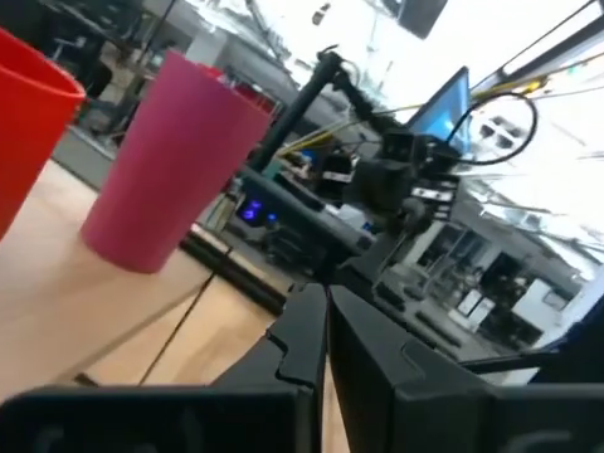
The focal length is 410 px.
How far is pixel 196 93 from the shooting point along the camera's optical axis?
227 millimetres

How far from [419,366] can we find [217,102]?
20.1 centimetres

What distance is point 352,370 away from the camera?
3.10 inches

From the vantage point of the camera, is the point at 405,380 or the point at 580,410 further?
the point at 405,380

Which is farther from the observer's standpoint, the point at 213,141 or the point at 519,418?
the point at 213,141

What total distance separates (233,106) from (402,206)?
13.58 inches

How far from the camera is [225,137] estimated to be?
24.1 cm

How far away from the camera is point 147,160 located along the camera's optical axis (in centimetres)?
24.3

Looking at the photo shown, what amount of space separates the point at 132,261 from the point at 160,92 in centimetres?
11.0

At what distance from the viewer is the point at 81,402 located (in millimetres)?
34

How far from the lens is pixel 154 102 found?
23.7 centimetres

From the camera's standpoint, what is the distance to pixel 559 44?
2.151 meters

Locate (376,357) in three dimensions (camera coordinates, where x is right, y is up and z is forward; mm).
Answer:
(12, -21, 67)

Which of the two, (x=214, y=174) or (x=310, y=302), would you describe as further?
(x=214, y=174)

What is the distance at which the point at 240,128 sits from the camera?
9.61 inches

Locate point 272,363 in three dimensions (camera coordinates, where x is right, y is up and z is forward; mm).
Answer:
(-5, -21, 64)

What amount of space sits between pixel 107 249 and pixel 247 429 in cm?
25.4
